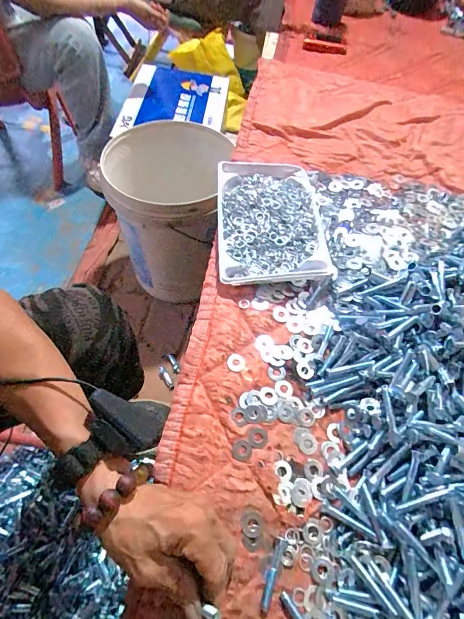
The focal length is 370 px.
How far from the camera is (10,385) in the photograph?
1.107ft

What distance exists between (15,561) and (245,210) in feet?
2.37

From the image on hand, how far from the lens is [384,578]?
34.2 centimetres

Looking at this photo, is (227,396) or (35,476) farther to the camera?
(35,476)

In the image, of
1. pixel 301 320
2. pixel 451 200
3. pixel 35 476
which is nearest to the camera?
pixel 301 320

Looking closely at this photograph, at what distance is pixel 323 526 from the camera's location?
373mm

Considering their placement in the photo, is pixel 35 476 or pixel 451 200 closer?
pixel 451 200

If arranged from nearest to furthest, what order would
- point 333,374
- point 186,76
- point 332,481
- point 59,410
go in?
point 59,410
point 332,481
point 333,374
point 186,76

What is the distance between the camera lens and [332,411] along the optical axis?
43.1 centimetres

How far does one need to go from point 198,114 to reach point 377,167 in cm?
59.8

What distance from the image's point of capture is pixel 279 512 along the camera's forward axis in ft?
1.23

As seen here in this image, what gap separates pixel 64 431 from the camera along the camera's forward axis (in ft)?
1.09

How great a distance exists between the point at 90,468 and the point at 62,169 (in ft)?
3.53

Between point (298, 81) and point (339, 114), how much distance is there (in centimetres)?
10.7

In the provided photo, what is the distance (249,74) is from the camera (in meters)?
1.17

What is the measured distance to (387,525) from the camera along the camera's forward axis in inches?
13.74

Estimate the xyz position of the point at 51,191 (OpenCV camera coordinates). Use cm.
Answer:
(-57.5, -37.8, 117.5)

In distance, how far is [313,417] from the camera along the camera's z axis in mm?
428

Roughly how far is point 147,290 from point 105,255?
0.603 feet

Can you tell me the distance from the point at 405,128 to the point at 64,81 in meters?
0.83

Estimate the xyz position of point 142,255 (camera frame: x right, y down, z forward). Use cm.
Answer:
(-21.1, -12.9, 86.8)

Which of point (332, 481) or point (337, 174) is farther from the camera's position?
point (337, 174)

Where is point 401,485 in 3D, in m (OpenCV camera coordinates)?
(0.169, 0.175, 0.370)
